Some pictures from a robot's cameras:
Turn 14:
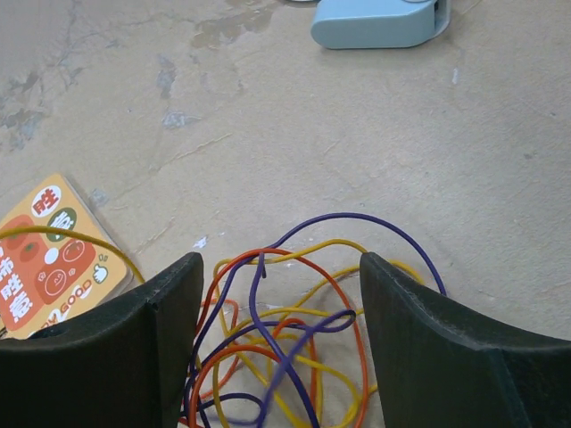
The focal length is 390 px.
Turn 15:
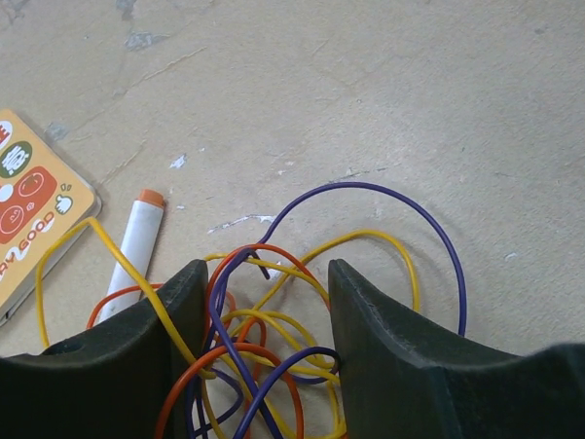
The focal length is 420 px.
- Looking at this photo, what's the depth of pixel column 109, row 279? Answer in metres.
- 0.183 metres
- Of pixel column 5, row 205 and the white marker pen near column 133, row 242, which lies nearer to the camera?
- the white marker pen near column 133, row 242
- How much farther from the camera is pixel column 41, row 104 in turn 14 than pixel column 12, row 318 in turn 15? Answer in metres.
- 0.110 metres
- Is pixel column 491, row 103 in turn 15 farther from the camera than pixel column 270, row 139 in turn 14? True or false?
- false
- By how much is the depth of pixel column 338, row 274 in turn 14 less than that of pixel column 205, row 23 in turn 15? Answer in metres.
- 0.049 metres
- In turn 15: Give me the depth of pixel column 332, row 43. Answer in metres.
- 0.192 metres
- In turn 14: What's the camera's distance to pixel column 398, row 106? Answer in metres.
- 0.193 metres
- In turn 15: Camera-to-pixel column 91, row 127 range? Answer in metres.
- 0.217 metres
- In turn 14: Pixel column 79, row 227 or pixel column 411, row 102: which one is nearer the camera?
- pixel column 411, row 102
